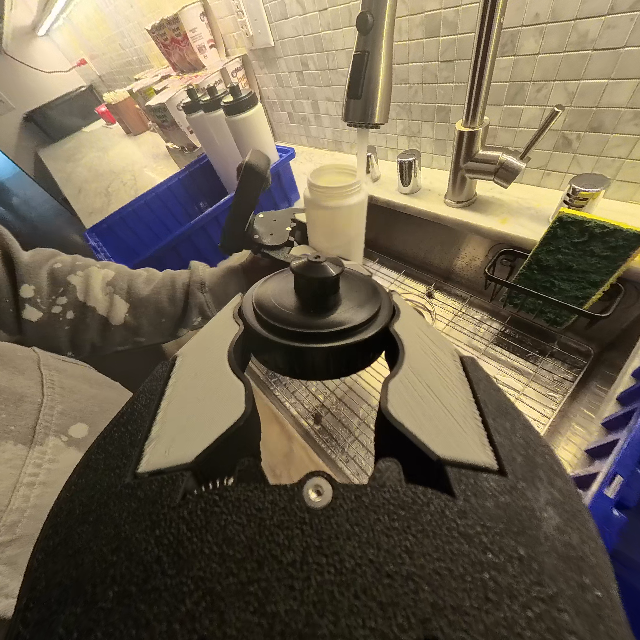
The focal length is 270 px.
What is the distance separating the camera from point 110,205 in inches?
36.88

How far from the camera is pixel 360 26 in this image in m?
0.21

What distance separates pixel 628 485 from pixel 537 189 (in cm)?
45.8

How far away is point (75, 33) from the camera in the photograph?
1.50m

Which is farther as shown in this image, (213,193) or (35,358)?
(213,193)

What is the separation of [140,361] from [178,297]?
111 mm

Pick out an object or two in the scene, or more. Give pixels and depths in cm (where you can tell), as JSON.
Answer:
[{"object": "green-yellow sponge", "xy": [575, 263], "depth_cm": 35.1}, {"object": "blue bin", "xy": [180, 221]}, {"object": "black screw lid", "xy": [317, 308], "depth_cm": 10.7}, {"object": "faucet lever", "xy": [498, 162], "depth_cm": 38.6}]

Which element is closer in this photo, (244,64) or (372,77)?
(372,77)

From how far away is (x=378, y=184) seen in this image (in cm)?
57.3

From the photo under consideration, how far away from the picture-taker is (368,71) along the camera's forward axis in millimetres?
218

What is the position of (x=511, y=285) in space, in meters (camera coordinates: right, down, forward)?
(0.277, -0.050, 0.390)

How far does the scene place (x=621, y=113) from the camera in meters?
0.33

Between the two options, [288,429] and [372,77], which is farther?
[288,429]

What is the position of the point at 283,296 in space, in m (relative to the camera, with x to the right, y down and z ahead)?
(-0.015, -0.010, 0.114)

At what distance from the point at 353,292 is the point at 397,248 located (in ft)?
1.83

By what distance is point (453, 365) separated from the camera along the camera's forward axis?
0.09 metres

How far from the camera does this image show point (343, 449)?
453 mm
